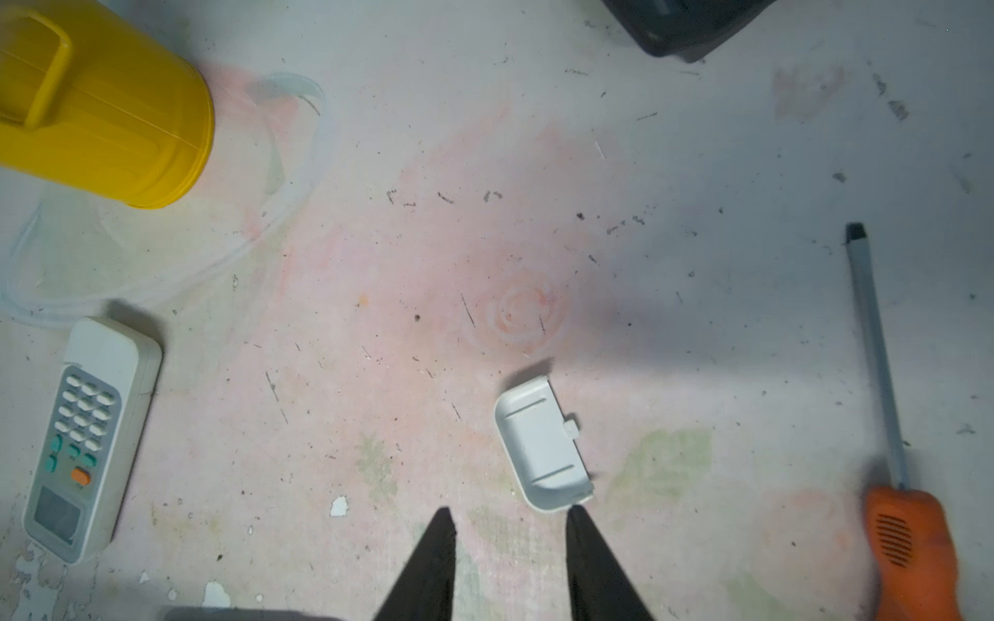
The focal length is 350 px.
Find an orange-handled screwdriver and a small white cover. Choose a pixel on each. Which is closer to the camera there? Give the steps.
Orange-handled screwdriver: at (909, 543), depth: about 12.7 cm
Small white cover: at (542, 446), depth: about 16.9 cm
Compare the depths: 12.7 < 16.9
Answer: orange-handled screwdriver
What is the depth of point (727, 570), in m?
0.155
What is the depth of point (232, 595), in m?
0.205
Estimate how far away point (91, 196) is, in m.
0.231
